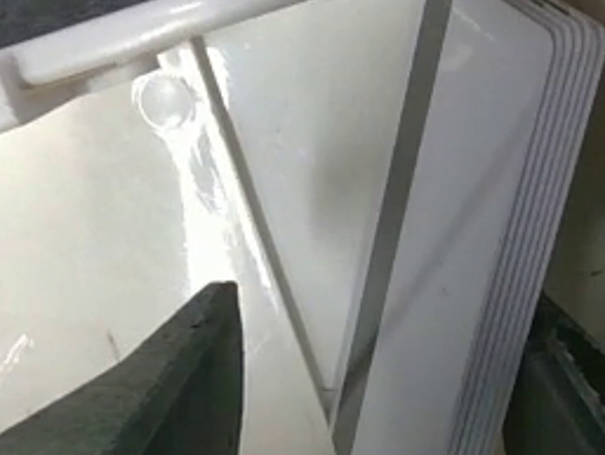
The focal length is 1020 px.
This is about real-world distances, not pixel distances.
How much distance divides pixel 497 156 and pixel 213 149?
0.234 feet

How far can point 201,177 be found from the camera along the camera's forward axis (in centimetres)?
17.8

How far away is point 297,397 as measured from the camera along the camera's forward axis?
0.186 meters

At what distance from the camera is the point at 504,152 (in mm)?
114

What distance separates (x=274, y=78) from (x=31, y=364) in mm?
75

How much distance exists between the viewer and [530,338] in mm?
123

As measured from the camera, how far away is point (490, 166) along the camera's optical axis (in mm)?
117

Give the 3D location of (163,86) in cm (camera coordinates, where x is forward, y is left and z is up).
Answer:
(17.4, 2.3, 2.4)

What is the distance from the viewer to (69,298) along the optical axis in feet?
0.632

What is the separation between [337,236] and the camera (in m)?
0.175

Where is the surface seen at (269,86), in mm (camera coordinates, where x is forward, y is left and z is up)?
(170, 5, 24)

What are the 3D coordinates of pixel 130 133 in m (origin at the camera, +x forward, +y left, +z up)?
(0.178, 0.029, 0.016)

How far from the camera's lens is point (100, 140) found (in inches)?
7.09

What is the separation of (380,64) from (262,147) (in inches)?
0.98

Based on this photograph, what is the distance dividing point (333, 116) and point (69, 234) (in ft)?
0.179

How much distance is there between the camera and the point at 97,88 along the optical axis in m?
0.176

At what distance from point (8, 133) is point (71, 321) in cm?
3.7
